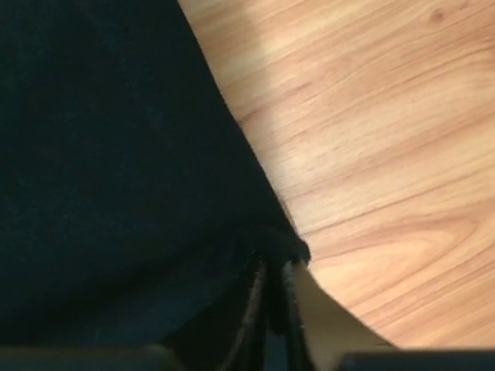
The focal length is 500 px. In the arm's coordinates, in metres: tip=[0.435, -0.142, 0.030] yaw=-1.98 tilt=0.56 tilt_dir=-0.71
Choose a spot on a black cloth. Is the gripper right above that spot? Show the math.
Black cloth: at (75, 194)
Going straight down, the gripper lands at: (270, 252)
Gap right in the picture ~ -0.057 m
Gap up in the picture ~ 0.022 m
Picture right, in the arm's axes = (cos(yaw), sin(yaw)) = (cos(-1.98), sin(-1.98)) = (-0.398, -0.917)
Picture up, in the arm's axes = (-sin(yaw), cos(yaw)) = (0.917, -0.398)
Move = gap right * picture right + gap up * picture up = -0.057 * (-0.398, -0.917) + 0.022 * (0.917, -0.398) = (0.043, 0.044) m
Goal = tip + move = (0.435, -0.142) + (0.043, 0.044) = (0.478, -0.098) m
Distance to move = sqrt(0.043**2 + 0.044**2) = 0.062 m
Lined up (within 0.02 m)? 0.062 >= 0.02, so no
